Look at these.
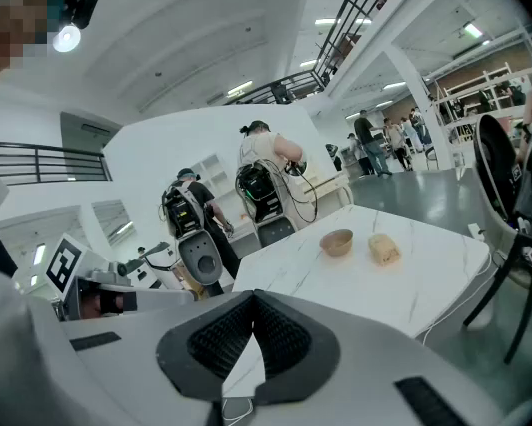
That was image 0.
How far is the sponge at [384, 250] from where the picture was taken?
The sponge at [384, 250] has a depth from the camera of 0.32 m.
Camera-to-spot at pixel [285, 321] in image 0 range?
The camera is separated from the spot at pixel [285, 321] in image 0 by 0.07 m.
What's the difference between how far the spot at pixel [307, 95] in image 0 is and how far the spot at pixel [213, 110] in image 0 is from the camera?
Along the optical axis, the spot at pixel [307, 95] in image 0 is offset behind the spot at pixel [213, 110] in image 0 by 1.63 m.
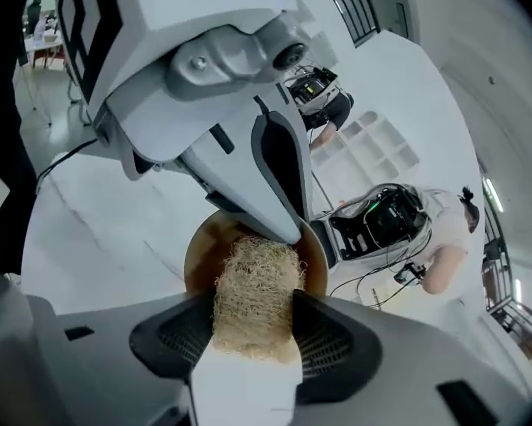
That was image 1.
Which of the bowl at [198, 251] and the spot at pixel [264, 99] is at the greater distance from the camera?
Ranking the bowl at [198, 251] and the spot at pixel [264, 99] by depth, the farther comes out as the bowl at [198, 251].
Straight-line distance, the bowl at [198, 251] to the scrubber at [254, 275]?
The distance from the bowl at [198, 251] to the scrubber at [254, 275] is 0.06 m.
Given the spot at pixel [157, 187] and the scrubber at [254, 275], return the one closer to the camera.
Looking at the spot at pixel [157, 187] and the scrubber at [254, 275], the camera sits closer to the scrubber at [254, 275].
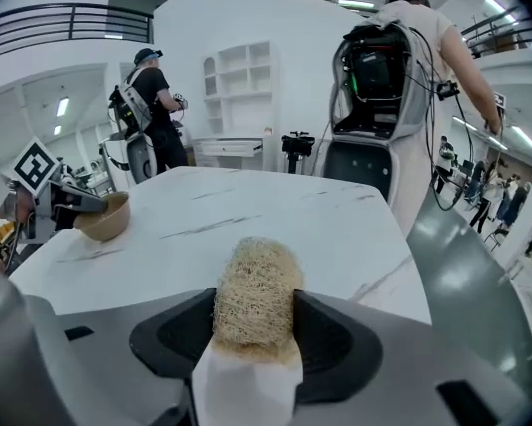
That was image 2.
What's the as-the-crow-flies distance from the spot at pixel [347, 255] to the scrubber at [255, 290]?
The distance separating the spot at pixel [347, 255] and the scrubber at [255, 290] is roughly 0.13 m.
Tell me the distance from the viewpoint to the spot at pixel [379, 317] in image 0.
The spot at pixel [379, 317] in image 0 has a depth from the camera of 0.21 m.
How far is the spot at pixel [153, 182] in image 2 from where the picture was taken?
Relative to the camera, the spot at pixel [153, 182] in image 2 sits at a depth of 0.42 m.
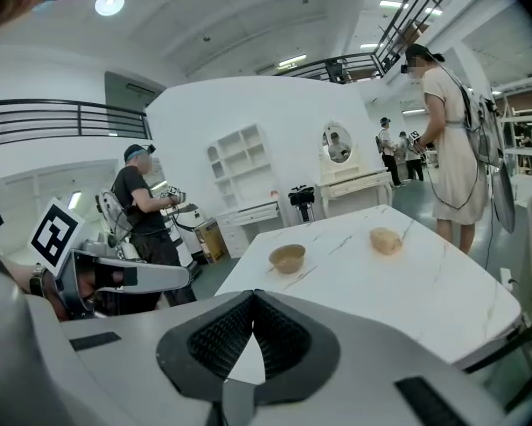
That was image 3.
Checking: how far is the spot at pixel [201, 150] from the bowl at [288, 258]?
The distance of the spot at pixel [201, 150] from the bowl at [288, 258] is about 2.59 m.
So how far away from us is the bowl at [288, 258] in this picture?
The bowl at [288, 258] is at a depth of 0.49 m.
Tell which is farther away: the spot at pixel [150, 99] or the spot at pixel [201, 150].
Measured from the camera, the farther of the spot at pixel [150, 99] and the spot at pixel [201, 150] is the spot at pixel [150, 99].
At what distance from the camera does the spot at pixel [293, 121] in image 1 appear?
The z-distance from the camera to the spot at pixel [293, 121] in image 1 is 0.11 m.
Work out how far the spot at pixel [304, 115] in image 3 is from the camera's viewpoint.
The camera's distance to the spot at pixel [304, 115] in image 3 comes out to 2.08 m.
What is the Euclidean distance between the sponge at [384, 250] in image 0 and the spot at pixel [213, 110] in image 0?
As the crow flies, the sponge at [384, 250] in image 0 to the spot at pixel [213, 110] in image 0 is 2.97 m.
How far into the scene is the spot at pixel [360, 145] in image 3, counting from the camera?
The depth of the spot at pixel [360, 145] in image 3 is 2.05 m.
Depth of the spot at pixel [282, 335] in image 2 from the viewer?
The spot at pixel [282, 335] in image 2 sits 0.09 m from the camera.
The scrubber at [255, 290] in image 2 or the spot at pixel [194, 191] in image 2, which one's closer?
Looking at the spot at pixel [194, 191] in image 2 and the scrubber at [255, 290] in image 2, the camera sits closer to the scrubber at [255, 290] in image 2.
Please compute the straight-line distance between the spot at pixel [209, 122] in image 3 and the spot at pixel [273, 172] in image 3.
Straight-line distance, the spot at pixel [209, 122] in image 3 to the spot at pixel [273, 172] in image 3: 1.46 m.
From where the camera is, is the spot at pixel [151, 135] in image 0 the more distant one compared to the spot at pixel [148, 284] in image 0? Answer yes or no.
yes
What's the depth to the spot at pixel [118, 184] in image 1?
The range from the camera to the spot at pixel [118, 184] in image 1 is 0.21 m.
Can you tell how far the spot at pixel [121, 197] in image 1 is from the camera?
The spot at pixel [121, 197] in image 1 sits 0.21 m from the camera.
